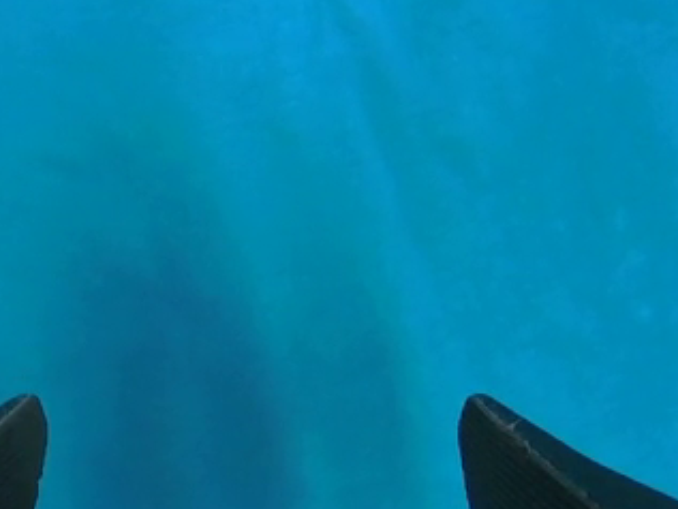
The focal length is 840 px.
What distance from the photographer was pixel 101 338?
18.7 centimetres

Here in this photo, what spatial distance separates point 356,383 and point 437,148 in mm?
57

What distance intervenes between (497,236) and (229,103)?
68mm

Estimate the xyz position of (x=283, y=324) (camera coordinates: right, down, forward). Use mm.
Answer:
(-13, 16, 192)

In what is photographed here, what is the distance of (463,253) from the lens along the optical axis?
0.197 metres

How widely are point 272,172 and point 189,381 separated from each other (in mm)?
51

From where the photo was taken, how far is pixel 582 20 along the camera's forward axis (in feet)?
0.645

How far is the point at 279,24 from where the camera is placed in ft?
0.618

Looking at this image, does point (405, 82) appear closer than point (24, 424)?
No

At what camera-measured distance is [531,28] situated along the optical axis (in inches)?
7.70

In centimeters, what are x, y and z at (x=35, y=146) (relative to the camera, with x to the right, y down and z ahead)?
(-6.8, -2.4, 18.3)

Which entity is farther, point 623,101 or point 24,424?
point 623,101

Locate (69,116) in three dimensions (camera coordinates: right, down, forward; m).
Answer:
(-0.060, -0.031, 0.184)

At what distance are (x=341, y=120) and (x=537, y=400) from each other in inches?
3.15

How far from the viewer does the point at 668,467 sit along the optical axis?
0.680 feet

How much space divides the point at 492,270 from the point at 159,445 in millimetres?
87

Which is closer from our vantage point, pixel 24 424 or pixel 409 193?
pixel 24 424

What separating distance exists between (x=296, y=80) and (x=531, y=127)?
0.054 m

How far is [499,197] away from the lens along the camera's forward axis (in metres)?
0.197

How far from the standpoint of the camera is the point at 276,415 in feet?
0.635

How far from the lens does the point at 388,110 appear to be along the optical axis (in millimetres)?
193
